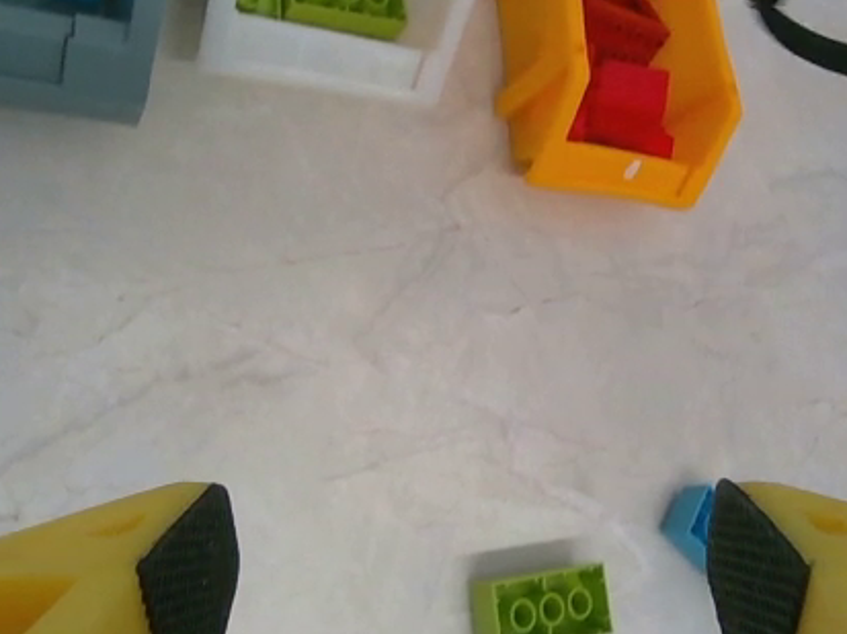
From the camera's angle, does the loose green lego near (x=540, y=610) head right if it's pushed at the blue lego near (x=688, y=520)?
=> yes
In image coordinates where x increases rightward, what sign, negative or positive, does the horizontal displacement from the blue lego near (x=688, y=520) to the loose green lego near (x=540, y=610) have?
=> negative
